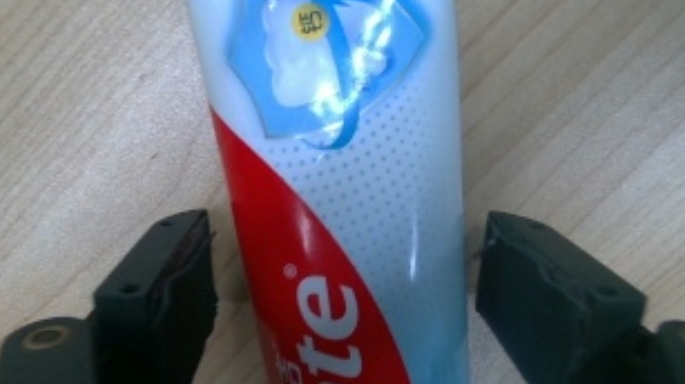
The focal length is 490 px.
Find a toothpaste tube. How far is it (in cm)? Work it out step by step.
Position in the image: (329, 56)
Opposite edges: (243, 255), (462, 246)
Size in the image = √((462 − 243)² + (255 − 246)²) = 219 px
Real size ≈ 3.5 cm
Depth = focal length × real size / size in the image = 490 × 3.5 / 219 = 7.8 cm
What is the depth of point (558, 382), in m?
0.073
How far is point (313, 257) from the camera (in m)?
0.077
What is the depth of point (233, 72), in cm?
7.6
